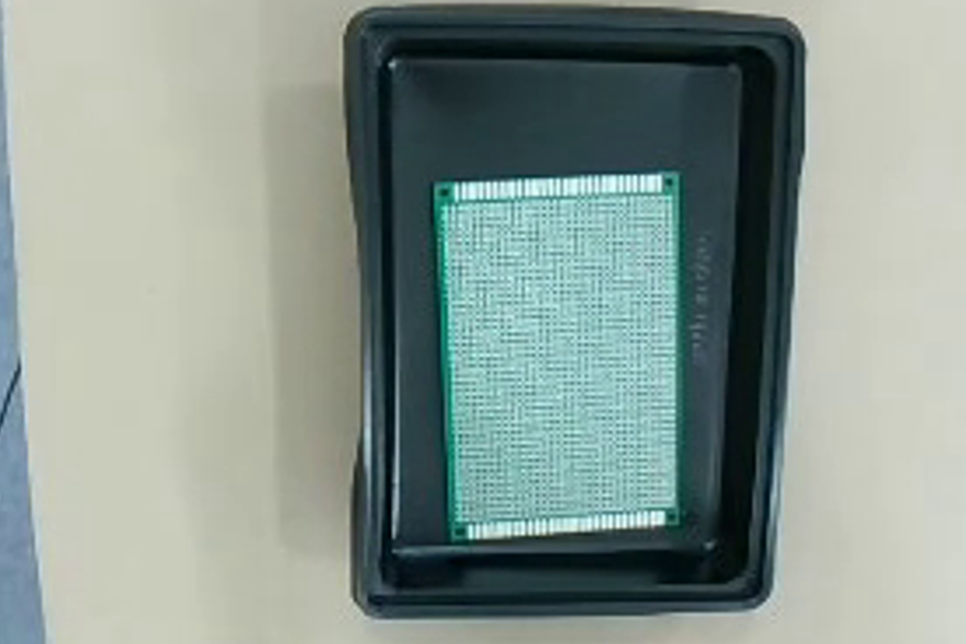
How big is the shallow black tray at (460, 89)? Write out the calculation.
True size ≈ 18.8 cm
Edge pixels: (575, 8), (575, 610)
Apparent size = 610 - 8 = 602 px
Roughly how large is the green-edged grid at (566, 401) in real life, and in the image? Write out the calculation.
True size ≈ 11.8 cm
Edge pixels: (556, 179), (572, 533)
Apparent size = sqrt((572 - 556)^2 + (533 - 179)^2) = 354 px
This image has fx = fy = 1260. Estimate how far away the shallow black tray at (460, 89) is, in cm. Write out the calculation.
Depth = focal length * true size / apparent size = 1260 * 18.8 / 602 = 39.3 cm
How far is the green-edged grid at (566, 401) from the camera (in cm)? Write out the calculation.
Depth = focal length * true size / apparent size = 1260 * 11.8 / 354 = 42.0 cm
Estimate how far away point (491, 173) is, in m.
0.389
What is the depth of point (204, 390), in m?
0.412
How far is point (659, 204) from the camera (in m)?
0.391
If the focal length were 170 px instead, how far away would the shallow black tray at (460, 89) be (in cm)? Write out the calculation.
Depth = focal length * true size / apparent size = 170 * 18.8 / 602 = 5.3 cm
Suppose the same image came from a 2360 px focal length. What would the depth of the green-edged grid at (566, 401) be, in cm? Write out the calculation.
Depth = focal length * true size / apparent size = 2360 * 11.8 / 354 = 78.7 cm
